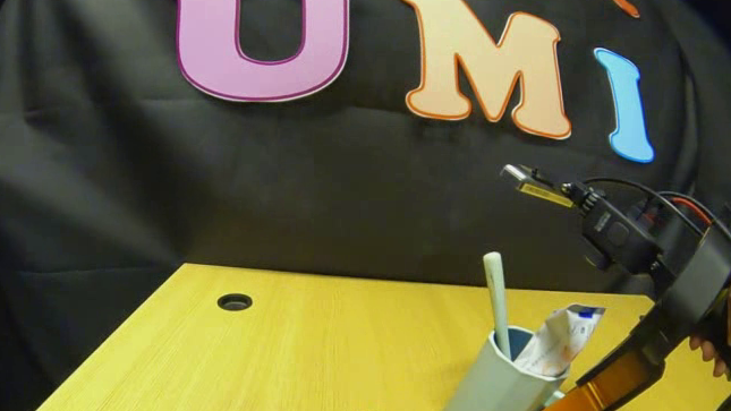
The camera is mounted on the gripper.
### Is it the yellow wooden desktop at (260, 366) or the pale faceted cup at (492, 397) that's farther from the camera?
the yellow wooden desktop

### Give the depth of the spot at pixel (322, 42) relative to the camera. Report lengths in centimetres.
around 53.7 cm

### Distance from camera to the spot at pixel (502, 138): does it exceed 30 cm?
yes

### How far does the spot at pixel (287, 77) lie from the point of view of this shot, in centimetres?
around 54.2 cm

### Could you estimate how far the spot at pixel (241, 306) is from the camera, in centimetres?
around 48.6 cm

### How much distance separates the camera from the spot at pixel (195, 283), in centimetres?
around 53.3 cm

### How much distance separates the camera from the spot at pixel (134, 101), in centimetres?
around 49.7 cm

